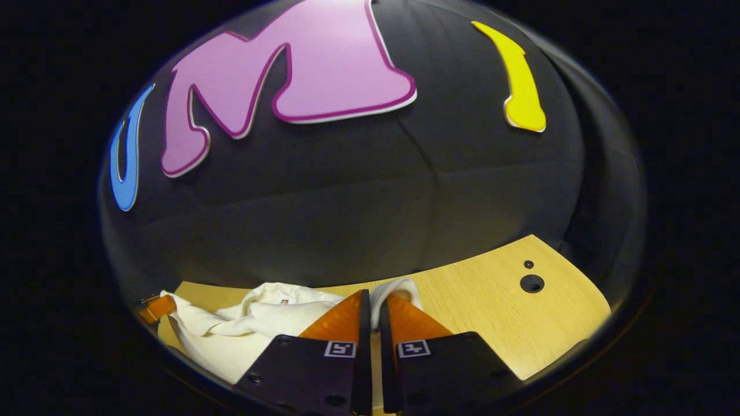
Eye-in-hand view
Question: The spot at (423, 294) vs the spot at (367, 178), which is nearer the lens?
Answer: spot at (367, 178)

Question: What distance separates the spot at (339, 238) from the spot at (358, 311), in centimetres? Leave out the unit.
Answer: 16.7

Question: Distance of the spot at (358, 311) from the lens, in centimetres? Leave out the unit.
Answer: 10.4

Question: The spot at (437, 194) is how far from the camera, in centimetres? Leave out the unit.
Answer: 24.1

Question: distance the spot at (392, 208) and the spot at (437, 194)
Answer in centimetres. Leave out the unit.
Answer: 6.6

Question: Can you measure the spot at (287, 118) to the spot at (423, 294), in centimetres? Leave out the unit.
Answer: 35.9

Question: From the camera, how far is the spot at (339, 238), in centimetres? Leave out the unit.
Answer: 26.3

Question: Estimate depth: the spot at (392, 208). Answer in centimetres. Leave out the unit.
Answer: 24.4

